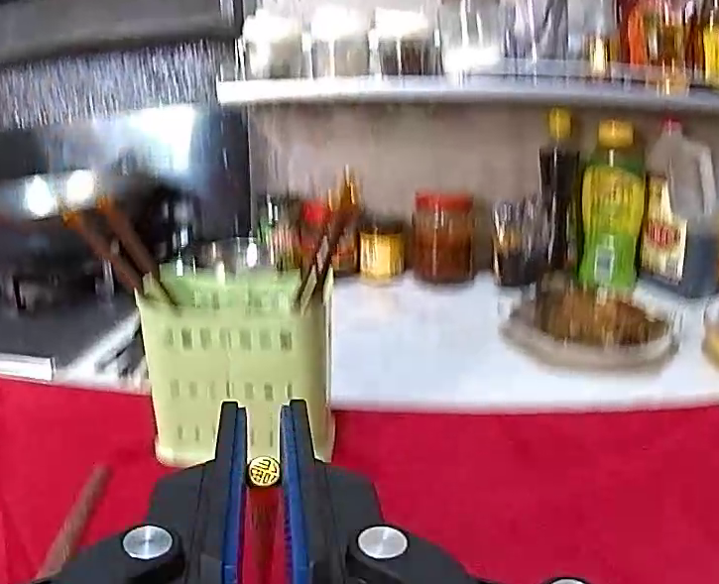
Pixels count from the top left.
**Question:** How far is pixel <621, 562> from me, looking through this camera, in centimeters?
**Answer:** About 34.4 centimeters

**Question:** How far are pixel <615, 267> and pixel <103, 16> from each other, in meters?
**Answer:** About 0.875 meters

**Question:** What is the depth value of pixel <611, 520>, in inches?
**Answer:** About 15.2 inches

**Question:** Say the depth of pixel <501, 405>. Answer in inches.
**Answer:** About 21.8 inches

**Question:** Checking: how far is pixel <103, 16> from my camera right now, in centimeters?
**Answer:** About 83.3 centimeters

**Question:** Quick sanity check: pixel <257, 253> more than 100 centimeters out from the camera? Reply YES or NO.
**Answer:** NO

